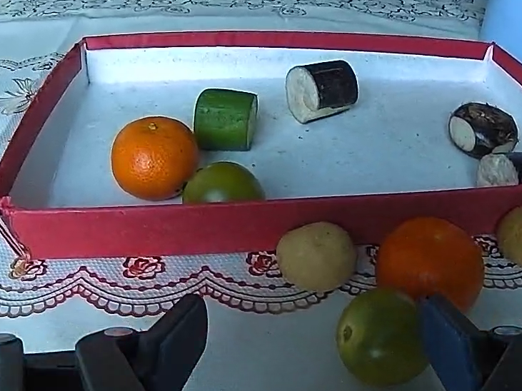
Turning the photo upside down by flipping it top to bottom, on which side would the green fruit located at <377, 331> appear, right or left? right
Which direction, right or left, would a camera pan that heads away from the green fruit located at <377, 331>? left
